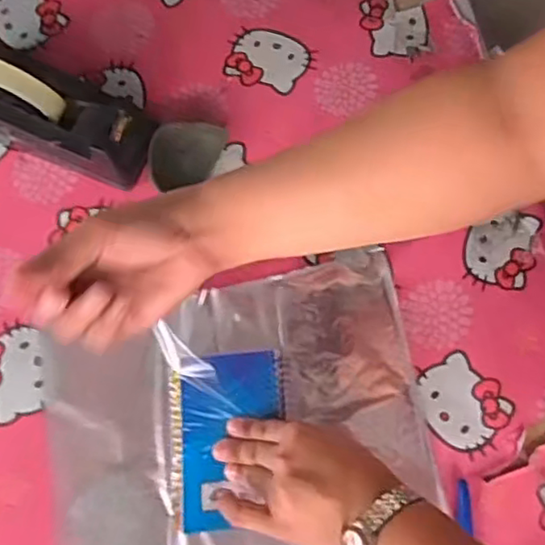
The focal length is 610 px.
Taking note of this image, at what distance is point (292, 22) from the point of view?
2.100 ft

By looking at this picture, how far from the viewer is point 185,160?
24.01 inches

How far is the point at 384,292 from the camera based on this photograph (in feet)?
1.937

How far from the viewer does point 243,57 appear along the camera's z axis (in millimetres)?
639

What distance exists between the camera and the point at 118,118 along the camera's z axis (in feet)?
1.786

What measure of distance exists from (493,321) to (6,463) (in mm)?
456

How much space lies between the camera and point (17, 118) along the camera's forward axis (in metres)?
0.555

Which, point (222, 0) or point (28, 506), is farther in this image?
point (222, 0)

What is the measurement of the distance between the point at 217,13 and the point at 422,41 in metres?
0.229

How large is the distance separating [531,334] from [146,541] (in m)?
0.385

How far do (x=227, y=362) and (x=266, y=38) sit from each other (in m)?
0.344

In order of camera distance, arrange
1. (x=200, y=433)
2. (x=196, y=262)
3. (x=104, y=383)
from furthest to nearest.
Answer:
(x=104, y=383) > (x=200, y=433) > (x=196, y=262)

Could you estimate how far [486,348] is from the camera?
58.1cm

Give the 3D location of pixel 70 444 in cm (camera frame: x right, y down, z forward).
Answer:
(-17.5, 14.5, 59.1)

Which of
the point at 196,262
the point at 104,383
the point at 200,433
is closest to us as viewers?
the point at 196,262

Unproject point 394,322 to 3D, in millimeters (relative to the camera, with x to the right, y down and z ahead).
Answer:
(118, 44, 592)

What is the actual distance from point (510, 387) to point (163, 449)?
317 mm

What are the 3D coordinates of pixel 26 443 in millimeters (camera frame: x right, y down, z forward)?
(-214, 143, 594)

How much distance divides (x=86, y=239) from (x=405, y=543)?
10.65 inches

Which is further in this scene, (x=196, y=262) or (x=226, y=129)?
(x=226, y=129)

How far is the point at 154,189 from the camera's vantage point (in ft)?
1.988

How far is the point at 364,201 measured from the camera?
37.4 centimetres

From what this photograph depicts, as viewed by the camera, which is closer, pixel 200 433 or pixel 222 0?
pixel 200 433
